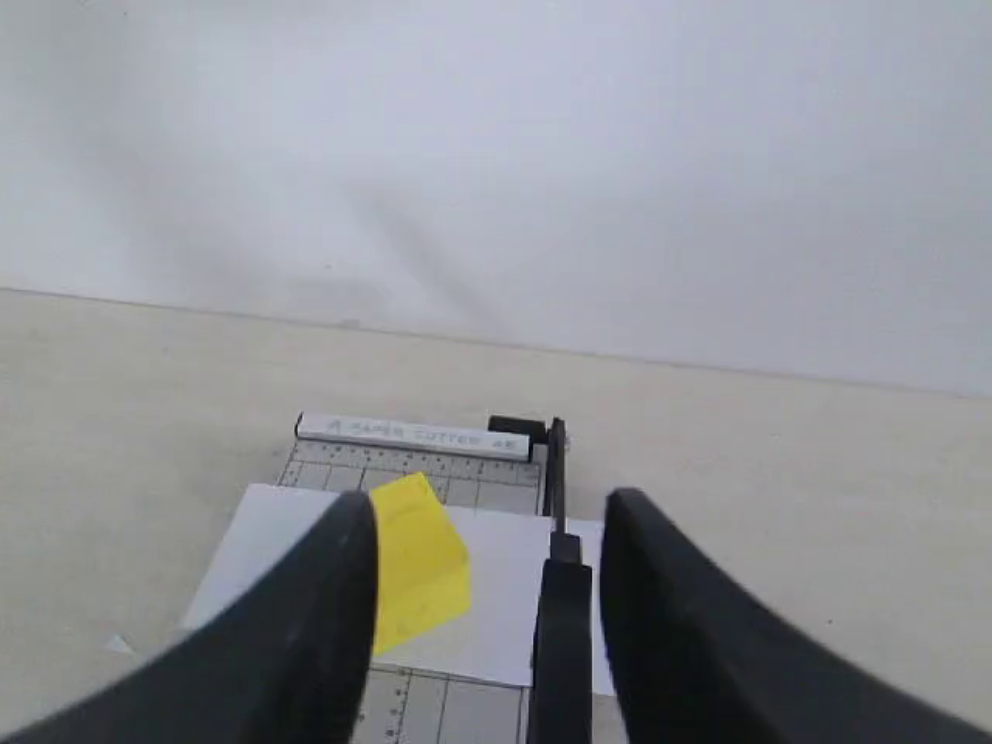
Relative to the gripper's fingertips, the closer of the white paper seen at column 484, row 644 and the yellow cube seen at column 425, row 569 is the yellow cube.
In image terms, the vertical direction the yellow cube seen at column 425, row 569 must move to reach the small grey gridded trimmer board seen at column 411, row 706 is down.
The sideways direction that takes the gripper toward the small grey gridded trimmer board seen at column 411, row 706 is left.
